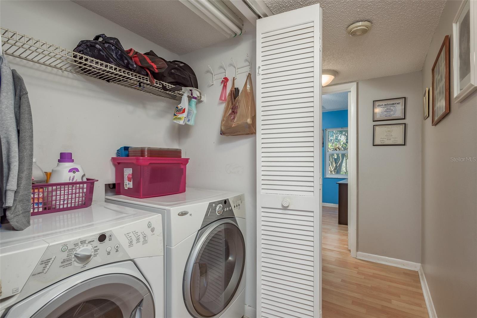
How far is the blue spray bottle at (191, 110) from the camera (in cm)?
189.1
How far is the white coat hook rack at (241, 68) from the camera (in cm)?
181.4
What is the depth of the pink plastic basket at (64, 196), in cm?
118.1
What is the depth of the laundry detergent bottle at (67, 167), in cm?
125.4
